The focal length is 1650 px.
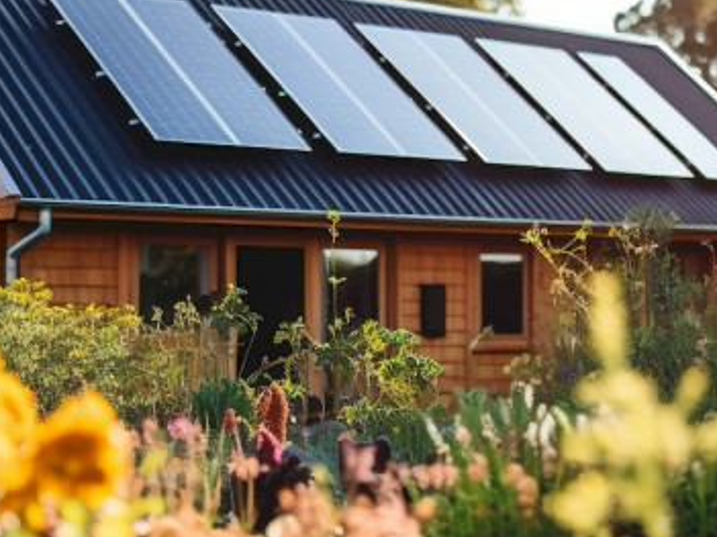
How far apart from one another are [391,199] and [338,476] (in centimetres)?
866

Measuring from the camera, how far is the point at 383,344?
38.8ft

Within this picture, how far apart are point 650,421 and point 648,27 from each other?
5055 centimetres

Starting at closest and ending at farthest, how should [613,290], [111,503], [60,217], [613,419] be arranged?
[111,503] → [613,419] → [613,290] → [60,217]

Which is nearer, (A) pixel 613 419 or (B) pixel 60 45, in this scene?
(A) pixel 613 419

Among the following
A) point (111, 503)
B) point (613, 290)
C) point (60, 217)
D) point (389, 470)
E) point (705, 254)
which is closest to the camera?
point (111, 503)

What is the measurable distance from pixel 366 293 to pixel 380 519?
41.2 feet

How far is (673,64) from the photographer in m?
24.8

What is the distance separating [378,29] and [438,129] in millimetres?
2399

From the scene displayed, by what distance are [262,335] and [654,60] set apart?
1042 cm

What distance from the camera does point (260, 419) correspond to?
9.21 meters

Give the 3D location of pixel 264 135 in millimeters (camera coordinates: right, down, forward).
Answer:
(-911, -1285, 15987)

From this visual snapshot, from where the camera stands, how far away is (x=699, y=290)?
10673mm

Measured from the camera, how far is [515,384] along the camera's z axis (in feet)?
26.0

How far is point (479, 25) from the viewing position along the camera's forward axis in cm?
2208

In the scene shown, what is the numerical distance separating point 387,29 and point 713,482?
46.3 feet

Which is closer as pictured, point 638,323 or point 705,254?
point 638,323

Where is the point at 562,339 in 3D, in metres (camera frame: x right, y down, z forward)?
(1.24, 0.43, 9.99)

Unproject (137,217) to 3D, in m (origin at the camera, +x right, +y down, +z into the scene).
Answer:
(-1.97, -0.46, 14.72)

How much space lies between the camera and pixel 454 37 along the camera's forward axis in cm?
2047

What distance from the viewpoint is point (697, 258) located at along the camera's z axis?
65.7 feet

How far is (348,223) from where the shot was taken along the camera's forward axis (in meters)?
16.1

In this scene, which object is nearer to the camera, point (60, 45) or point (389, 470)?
point (389, 470)
